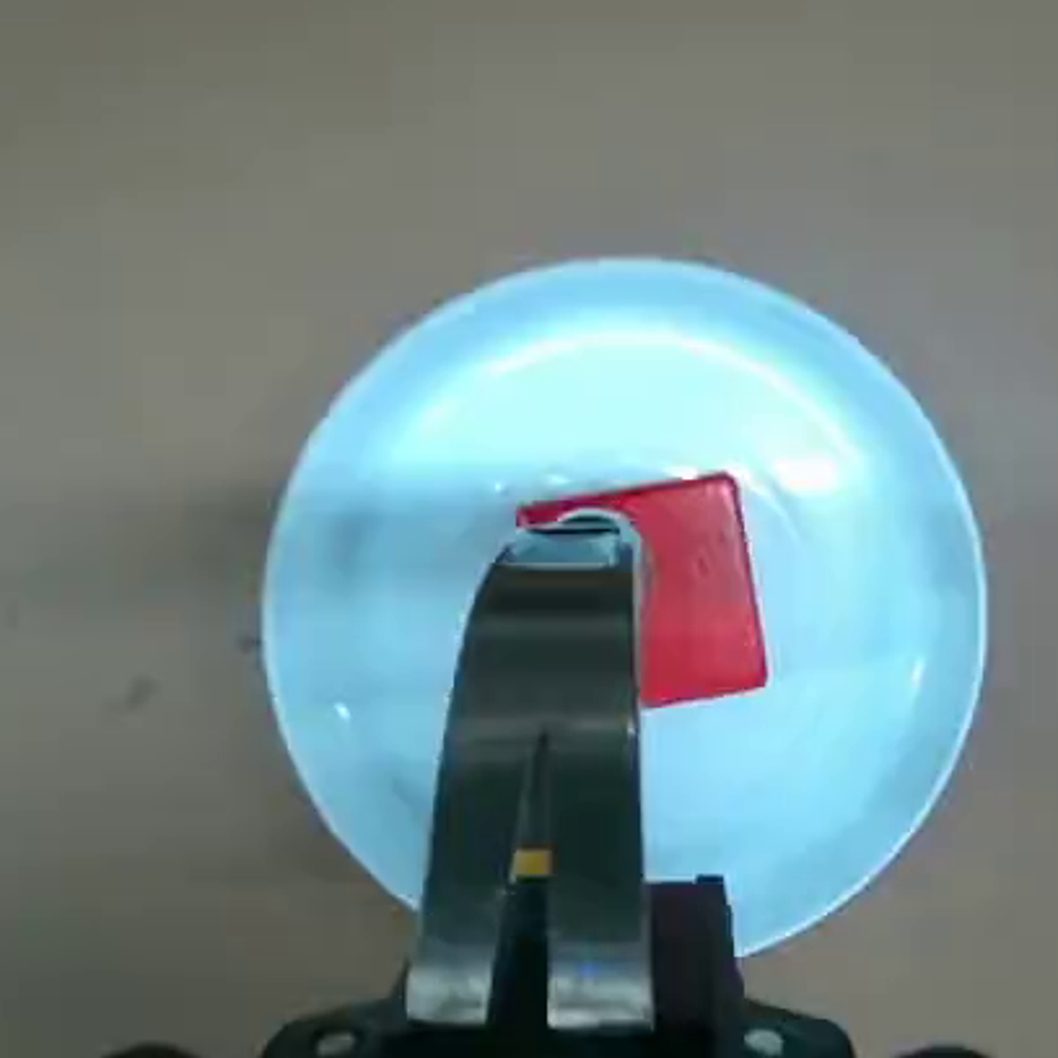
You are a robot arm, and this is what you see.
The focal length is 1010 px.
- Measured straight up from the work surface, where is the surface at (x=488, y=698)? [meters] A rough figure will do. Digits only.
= 0.15
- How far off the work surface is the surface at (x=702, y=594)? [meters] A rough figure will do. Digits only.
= 0.05
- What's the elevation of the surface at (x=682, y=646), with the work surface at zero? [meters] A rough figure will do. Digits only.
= 0.05
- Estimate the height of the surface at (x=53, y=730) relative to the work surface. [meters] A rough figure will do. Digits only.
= 0.00
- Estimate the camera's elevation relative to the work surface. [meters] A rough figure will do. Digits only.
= 0.28
